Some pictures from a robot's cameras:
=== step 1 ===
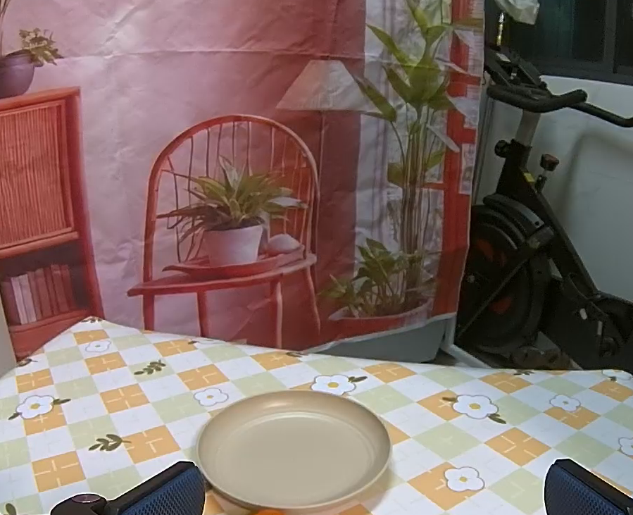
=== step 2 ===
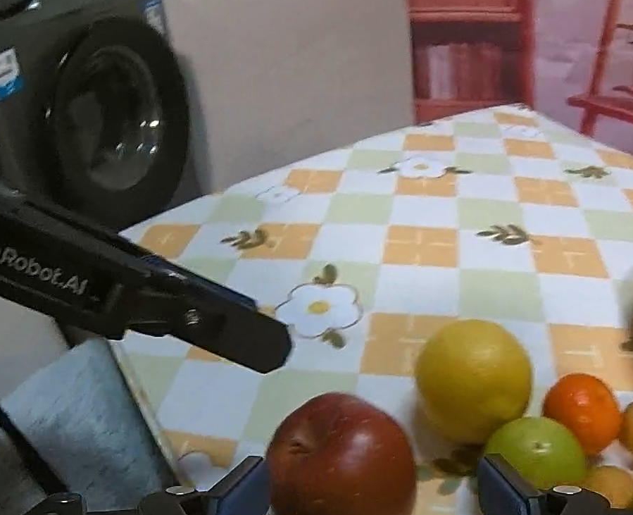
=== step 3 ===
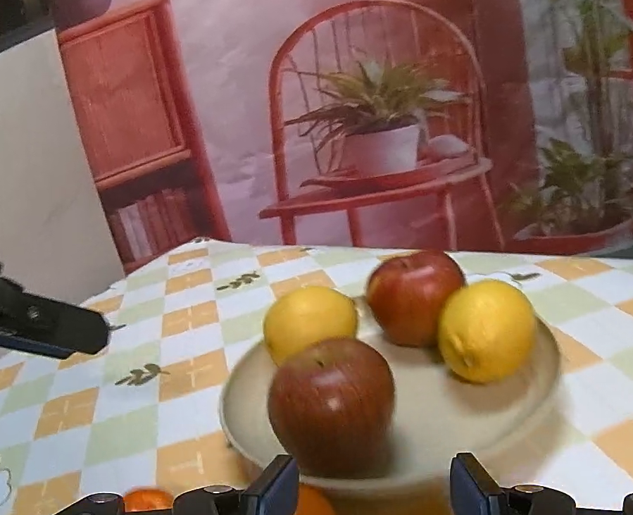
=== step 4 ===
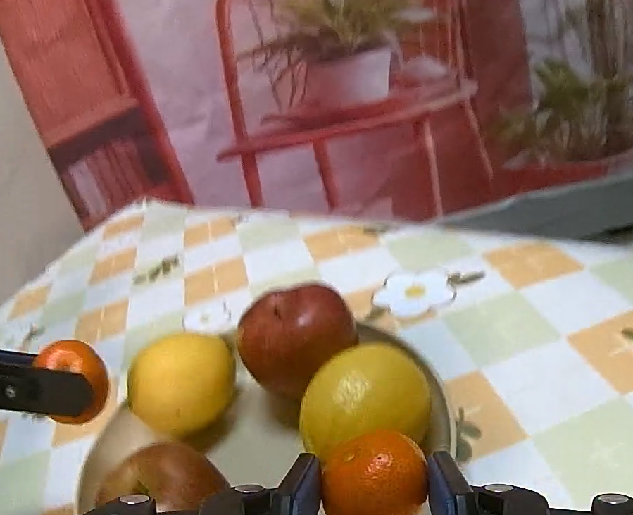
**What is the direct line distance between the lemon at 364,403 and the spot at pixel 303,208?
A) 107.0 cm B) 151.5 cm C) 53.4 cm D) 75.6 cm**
D

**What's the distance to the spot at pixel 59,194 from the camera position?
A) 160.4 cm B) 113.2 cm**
B

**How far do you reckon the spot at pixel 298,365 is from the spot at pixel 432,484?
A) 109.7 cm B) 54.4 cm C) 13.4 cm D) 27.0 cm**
C

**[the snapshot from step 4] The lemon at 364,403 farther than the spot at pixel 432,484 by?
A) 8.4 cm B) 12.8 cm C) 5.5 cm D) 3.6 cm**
A

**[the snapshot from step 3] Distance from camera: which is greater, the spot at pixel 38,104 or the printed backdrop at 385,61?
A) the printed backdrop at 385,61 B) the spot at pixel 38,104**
B

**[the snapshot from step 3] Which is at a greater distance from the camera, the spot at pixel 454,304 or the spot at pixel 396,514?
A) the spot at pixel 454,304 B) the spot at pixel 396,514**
A

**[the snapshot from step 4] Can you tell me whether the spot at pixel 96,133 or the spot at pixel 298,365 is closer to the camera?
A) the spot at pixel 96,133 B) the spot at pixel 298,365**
B

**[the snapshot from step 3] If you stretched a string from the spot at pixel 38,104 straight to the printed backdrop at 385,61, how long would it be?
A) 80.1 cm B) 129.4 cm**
A

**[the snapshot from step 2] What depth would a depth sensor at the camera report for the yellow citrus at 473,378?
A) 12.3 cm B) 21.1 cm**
B

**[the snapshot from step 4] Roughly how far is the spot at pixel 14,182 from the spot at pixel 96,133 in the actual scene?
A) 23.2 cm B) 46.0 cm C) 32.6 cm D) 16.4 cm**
B

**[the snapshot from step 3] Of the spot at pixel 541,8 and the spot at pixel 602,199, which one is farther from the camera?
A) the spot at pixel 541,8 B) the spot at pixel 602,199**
B

